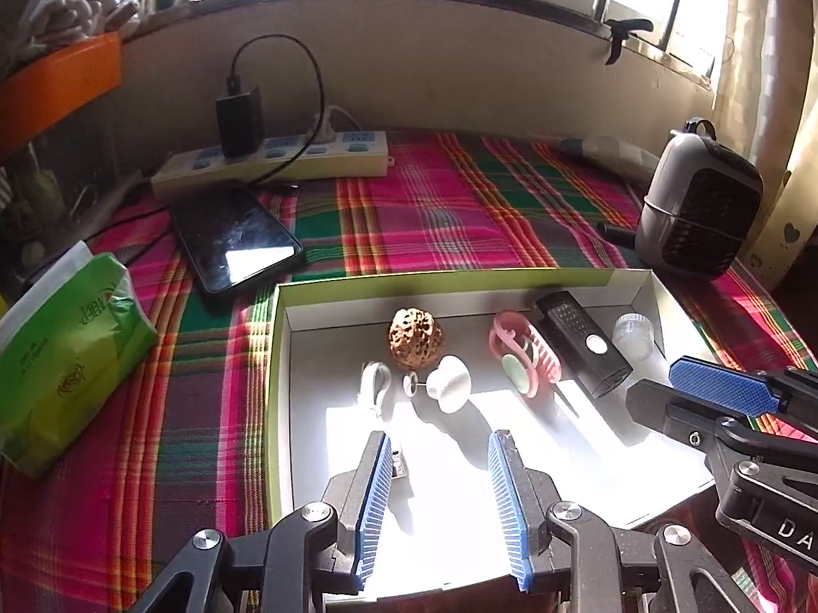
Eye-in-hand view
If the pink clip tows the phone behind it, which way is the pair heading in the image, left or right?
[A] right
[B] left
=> [A] right
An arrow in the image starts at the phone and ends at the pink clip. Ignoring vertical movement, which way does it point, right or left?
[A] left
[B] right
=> [B] right
